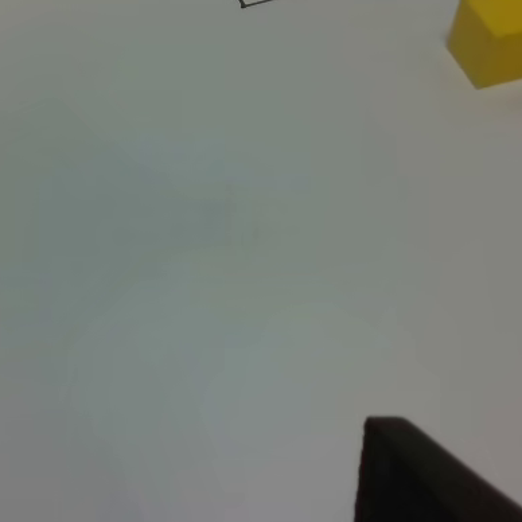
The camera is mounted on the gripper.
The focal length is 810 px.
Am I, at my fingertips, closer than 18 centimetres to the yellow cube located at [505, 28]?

no

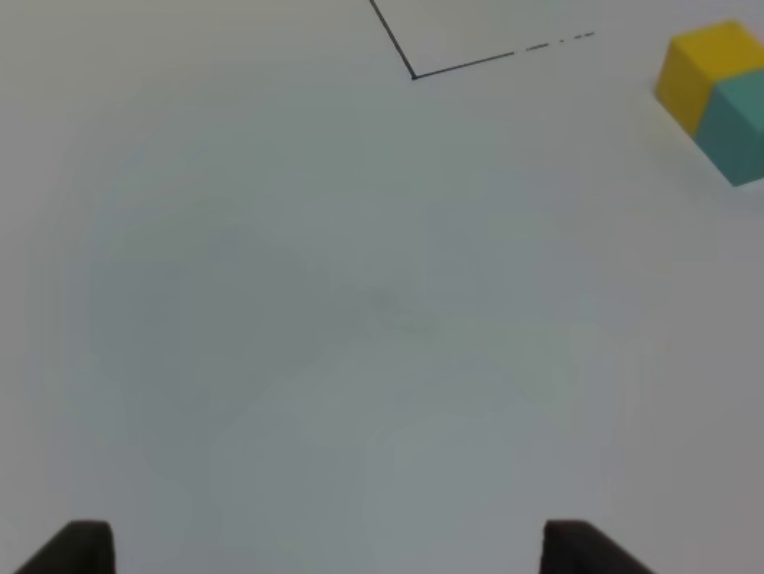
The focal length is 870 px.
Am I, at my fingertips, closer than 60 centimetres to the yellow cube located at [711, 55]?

yes

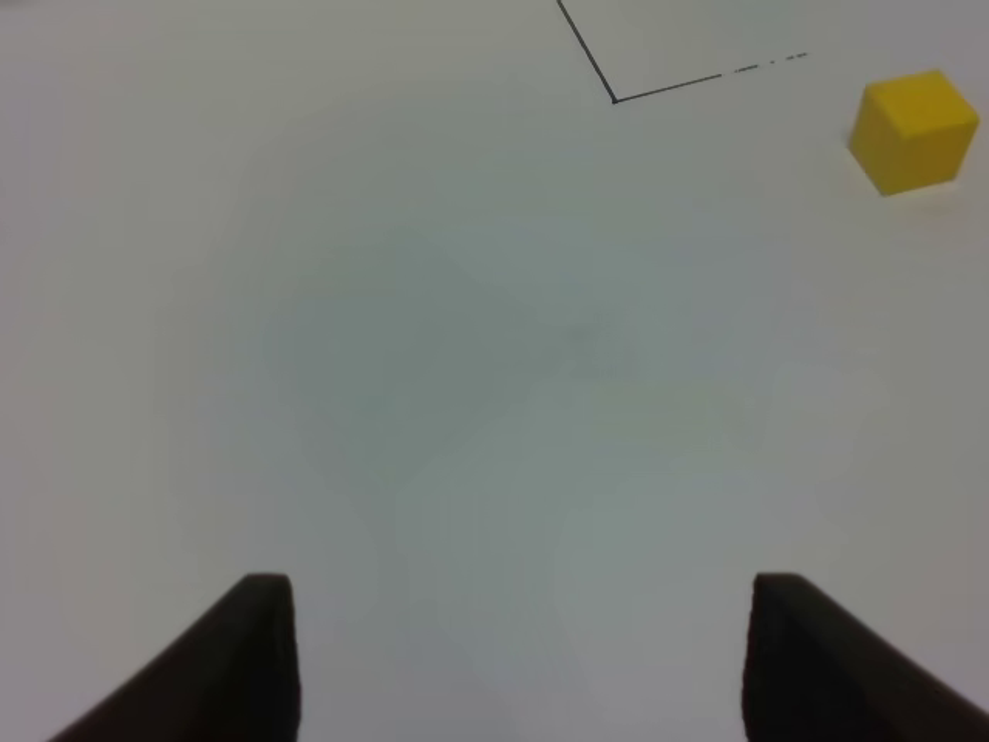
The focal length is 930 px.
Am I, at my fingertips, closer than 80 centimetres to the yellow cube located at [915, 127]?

yes

